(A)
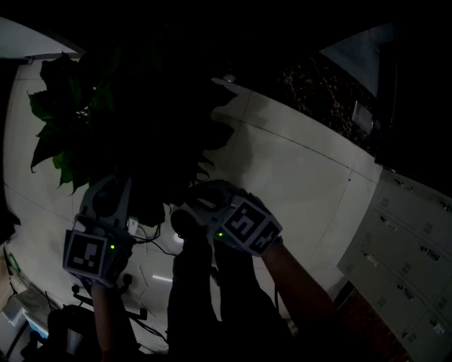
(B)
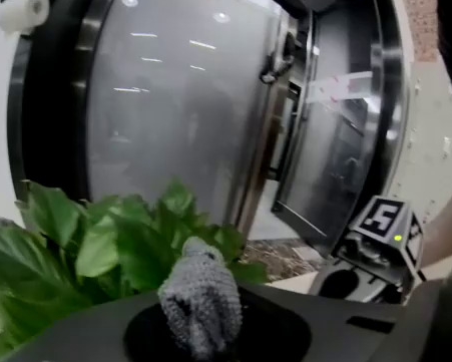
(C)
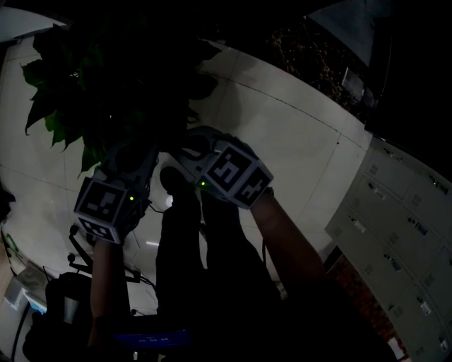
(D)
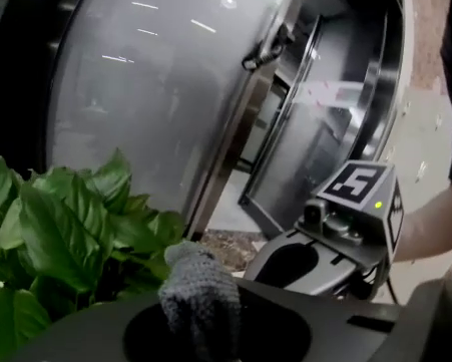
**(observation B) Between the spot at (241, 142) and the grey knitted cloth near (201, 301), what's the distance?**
Around 58cm.

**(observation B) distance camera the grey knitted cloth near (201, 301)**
5cm or so.

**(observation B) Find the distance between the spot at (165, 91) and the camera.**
I'd say 44cm.

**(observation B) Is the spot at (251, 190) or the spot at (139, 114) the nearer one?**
The spot at (139, 114).

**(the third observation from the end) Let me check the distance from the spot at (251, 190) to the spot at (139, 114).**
roughly 52cm

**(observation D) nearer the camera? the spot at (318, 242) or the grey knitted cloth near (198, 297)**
It looks like the grey knitted cloth near (198, 297) is nearer.

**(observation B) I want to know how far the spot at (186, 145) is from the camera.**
Its depth is about 52cm.

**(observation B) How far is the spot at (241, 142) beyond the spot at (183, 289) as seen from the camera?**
It's 54cm deeper.

